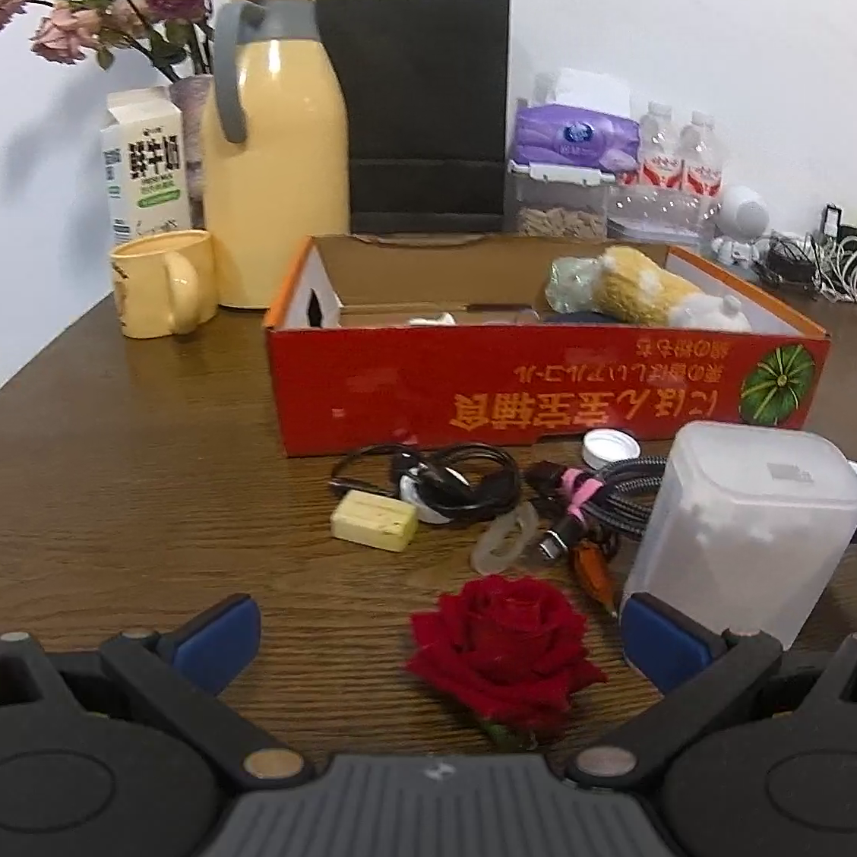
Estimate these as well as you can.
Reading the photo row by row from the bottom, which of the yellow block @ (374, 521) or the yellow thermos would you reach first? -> the yellow block
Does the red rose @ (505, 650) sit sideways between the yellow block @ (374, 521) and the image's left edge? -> no
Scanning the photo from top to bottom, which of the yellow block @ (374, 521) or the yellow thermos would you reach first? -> the yellow thermos
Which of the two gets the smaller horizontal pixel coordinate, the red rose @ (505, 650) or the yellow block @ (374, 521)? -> the yellow block
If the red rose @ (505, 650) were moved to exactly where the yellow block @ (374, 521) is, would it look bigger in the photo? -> no
